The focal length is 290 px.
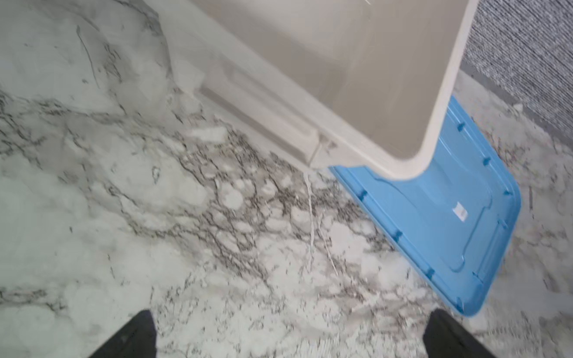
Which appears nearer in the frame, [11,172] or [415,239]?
[11,172]

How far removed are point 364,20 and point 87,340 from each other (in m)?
0.489

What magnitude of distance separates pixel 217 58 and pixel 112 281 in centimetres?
22.5

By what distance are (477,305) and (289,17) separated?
1.543ft

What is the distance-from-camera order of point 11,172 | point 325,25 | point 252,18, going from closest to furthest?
point 11,172
point 252,18
point 325,25

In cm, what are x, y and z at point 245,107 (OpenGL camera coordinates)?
(-2.7, 4.6, -19.9)

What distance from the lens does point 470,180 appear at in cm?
47.2

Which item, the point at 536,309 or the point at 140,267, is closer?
the point at 140,267

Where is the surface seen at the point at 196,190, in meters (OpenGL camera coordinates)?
(-0.097, -0.011, -0.317)

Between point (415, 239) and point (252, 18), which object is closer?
point (252, 18)

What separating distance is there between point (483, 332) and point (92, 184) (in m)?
0.560

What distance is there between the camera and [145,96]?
0.306 metres

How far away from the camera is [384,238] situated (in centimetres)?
40.5

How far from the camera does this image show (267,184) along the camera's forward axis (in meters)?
0.348

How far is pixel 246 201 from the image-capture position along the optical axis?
33.7 cm

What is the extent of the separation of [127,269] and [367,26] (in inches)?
16.83

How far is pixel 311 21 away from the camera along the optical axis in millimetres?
390

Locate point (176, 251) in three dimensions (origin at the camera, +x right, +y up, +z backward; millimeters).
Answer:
(-112, -69, -305)

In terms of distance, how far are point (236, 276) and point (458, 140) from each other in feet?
1.302

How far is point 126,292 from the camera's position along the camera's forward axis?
0.285 metres

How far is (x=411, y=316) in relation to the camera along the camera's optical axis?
0.409 meters

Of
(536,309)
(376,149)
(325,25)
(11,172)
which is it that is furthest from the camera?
(536,309)

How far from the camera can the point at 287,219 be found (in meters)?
0.354
